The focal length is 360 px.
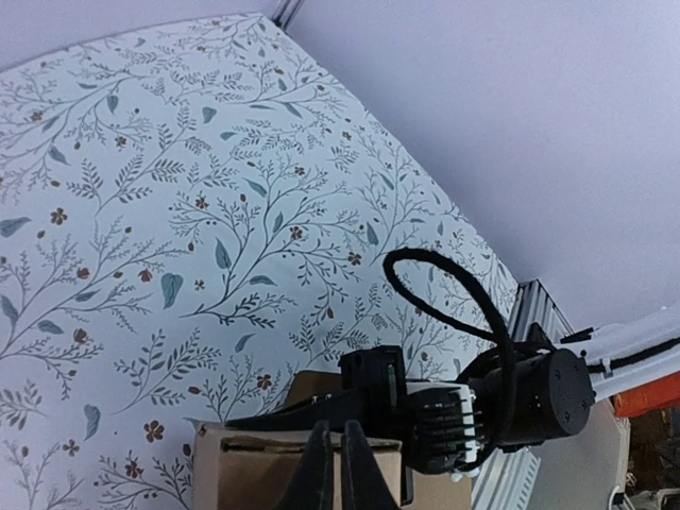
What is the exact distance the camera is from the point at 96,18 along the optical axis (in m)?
0.329

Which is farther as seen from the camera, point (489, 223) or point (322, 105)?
point (489, 223)

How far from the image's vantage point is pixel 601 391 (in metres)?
0.222

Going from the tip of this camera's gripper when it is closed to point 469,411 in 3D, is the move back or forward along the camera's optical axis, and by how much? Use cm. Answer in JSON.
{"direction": "forward", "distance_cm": 3.6}

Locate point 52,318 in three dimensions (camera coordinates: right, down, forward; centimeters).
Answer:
(-22.4, 5.4, 22.2)

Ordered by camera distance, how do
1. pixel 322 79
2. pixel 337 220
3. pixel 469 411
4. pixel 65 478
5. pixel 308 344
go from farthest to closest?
pixel 322 79
pixel 337 220
pixel 308 344
pixel 65 478
pixel 469 411

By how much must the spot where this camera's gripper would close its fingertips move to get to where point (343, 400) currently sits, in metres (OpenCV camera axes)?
(0.004, 0.029, 0.093)

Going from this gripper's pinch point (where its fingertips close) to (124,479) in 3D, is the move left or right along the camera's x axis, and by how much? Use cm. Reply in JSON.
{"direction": "left", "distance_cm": 15.7}

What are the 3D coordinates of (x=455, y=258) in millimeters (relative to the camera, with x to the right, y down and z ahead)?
(179, 13, 525)

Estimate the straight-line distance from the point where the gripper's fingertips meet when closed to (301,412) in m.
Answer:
0.098

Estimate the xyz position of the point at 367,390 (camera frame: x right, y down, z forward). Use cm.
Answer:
(1.7, 7.9, 19.2)

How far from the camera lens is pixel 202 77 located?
42.3 centimetres

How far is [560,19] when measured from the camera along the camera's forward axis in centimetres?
39.6

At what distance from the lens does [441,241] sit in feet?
1.730

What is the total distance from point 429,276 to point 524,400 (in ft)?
0.974

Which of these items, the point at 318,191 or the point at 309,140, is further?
the point at 309,140

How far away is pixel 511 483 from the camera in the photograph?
382 millimetres

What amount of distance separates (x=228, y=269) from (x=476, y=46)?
505mm

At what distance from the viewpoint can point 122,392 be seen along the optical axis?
0.231m

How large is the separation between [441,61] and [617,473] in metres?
0.959

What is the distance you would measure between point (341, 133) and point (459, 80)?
0.230m

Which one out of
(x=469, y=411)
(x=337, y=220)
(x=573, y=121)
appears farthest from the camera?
(x=573, y=121)

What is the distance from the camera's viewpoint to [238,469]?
0.094 metres

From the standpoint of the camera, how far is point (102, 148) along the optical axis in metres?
0.307

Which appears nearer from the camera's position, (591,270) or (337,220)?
(337,220)

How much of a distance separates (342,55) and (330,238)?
41.7cm

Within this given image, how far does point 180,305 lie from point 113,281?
6.3 cm
